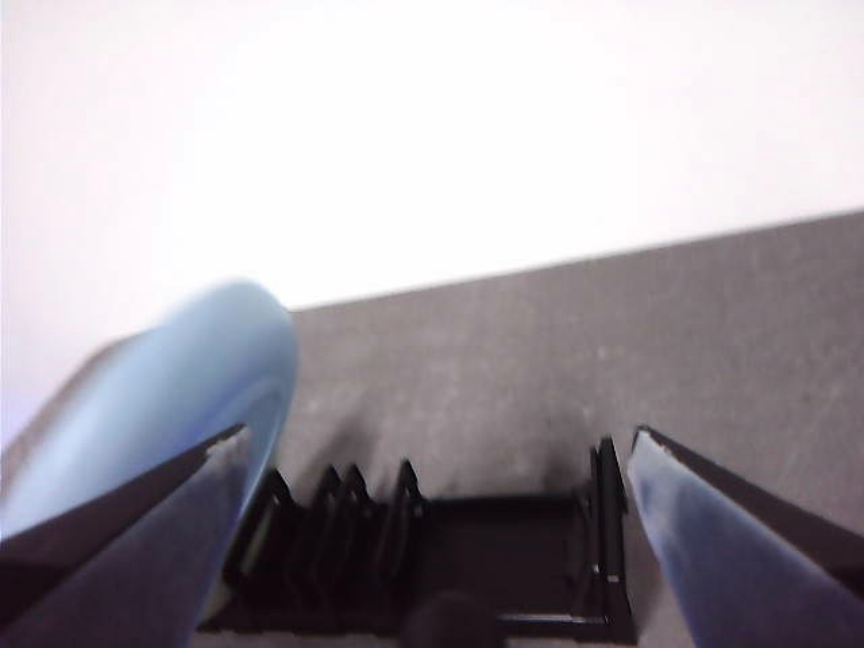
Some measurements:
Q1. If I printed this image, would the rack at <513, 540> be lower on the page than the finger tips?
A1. Yes

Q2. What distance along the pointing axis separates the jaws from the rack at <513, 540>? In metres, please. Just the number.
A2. 0.293

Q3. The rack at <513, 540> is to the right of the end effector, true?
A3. Yes

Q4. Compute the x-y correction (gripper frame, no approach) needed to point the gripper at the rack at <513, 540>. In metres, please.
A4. right 0.060 and down 0.282

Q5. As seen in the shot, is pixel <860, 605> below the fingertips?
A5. Yes

